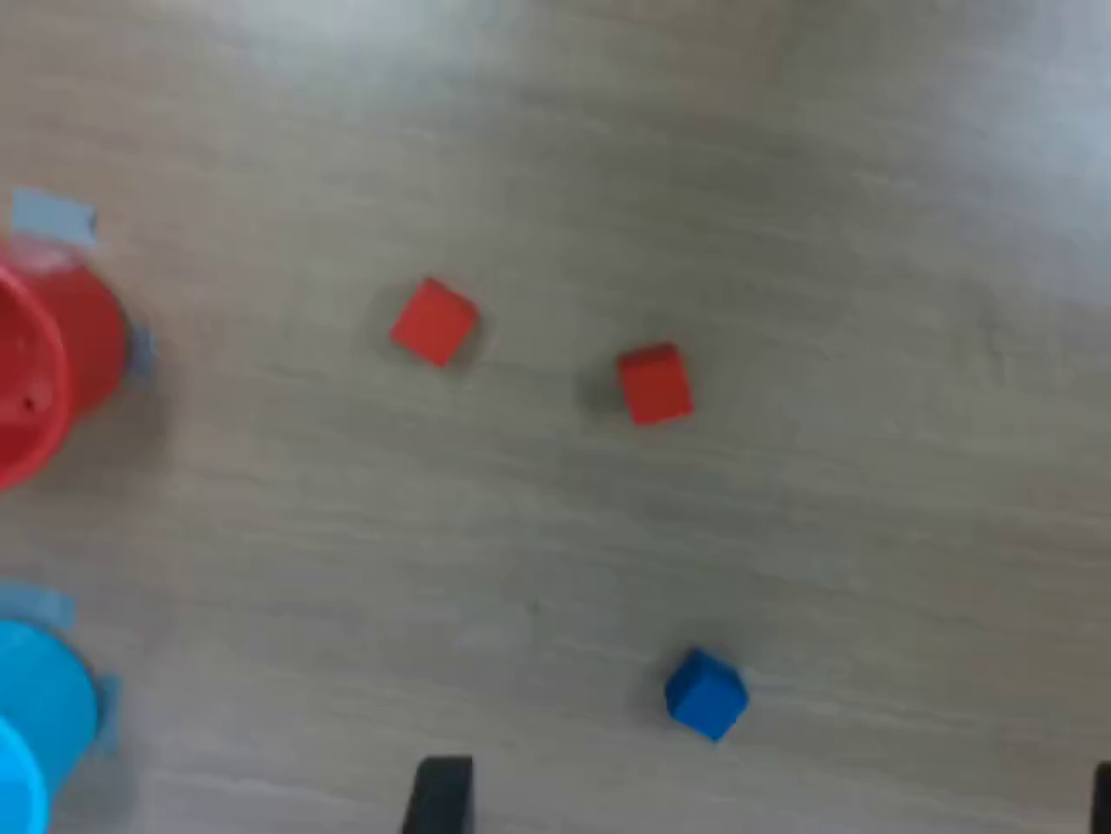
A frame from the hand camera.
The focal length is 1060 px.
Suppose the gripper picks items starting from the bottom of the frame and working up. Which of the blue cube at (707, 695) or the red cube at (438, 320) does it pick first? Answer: the blue cube
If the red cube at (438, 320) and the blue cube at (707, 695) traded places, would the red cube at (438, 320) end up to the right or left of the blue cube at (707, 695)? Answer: right
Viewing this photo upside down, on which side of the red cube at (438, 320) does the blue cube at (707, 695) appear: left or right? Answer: left
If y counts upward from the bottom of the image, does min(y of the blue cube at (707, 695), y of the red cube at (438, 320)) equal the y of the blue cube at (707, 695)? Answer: yes
